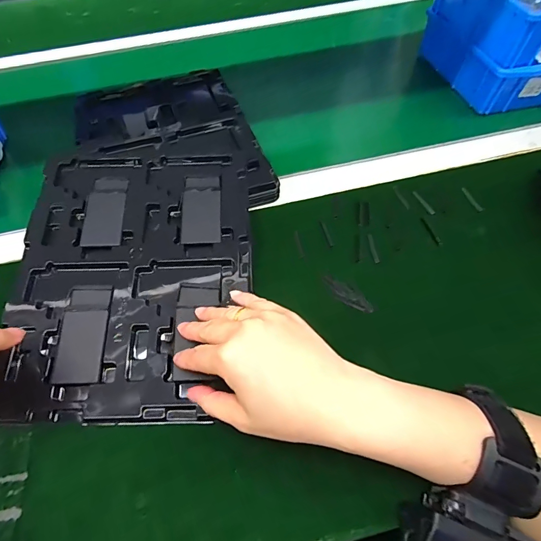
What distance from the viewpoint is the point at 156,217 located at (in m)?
0.357

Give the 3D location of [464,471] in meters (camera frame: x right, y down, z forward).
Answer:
(0.107, 0.112, 0.222)

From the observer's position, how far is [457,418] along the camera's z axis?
9.32 inches

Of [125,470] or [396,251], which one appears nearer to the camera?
[125,470]

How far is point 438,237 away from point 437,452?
22.8 cm

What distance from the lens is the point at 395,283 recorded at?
36.0 cm

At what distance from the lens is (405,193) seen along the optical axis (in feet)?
1.395

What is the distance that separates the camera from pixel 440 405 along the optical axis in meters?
0.242

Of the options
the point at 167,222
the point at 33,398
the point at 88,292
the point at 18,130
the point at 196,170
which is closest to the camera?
the point at 33,398

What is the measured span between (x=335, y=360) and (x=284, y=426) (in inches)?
2.03

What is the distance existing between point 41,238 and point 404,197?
38.1 cm

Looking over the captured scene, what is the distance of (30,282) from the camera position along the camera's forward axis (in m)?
0.320

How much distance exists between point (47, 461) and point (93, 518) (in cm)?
5.5

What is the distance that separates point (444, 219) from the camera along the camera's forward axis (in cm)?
40.8

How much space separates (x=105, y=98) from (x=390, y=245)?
0.437 metres

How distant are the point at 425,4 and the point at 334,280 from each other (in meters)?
0.491

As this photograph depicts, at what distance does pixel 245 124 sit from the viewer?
18.45 inches

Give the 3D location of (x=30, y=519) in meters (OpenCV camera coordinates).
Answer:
(-0.165, 0.171, 0.243)

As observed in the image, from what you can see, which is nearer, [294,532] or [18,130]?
[294,532]

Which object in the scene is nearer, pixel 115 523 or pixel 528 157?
pixel 115 523

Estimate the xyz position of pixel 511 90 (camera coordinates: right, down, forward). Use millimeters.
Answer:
(305, -231, 501)

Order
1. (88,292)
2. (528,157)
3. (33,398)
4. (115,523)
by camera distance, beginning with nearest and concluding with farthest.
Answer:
(115,523) → (33,398) → (88,292) → (528,157)

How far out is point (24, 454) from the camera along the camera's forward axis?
265 millimetres
